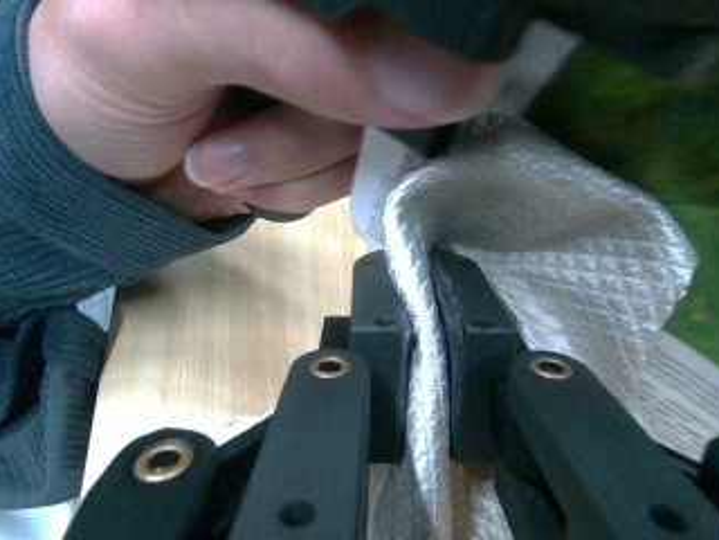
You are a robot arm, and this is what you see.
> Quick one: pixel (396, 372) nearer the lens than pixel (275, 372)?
yes
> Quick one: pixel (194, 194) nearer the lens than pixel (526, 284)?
no
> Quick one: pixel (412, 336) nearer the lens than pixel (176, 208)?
yes
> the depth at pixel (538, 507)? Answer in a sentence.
Pixel (538, 507) lies at roughly 6.5 cm from the camera.
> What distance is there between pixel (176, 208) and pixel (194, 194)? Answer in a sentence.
The real-world distance between pixel (176, 208) and pixel (194, 194) is approximately 0.8 cm.
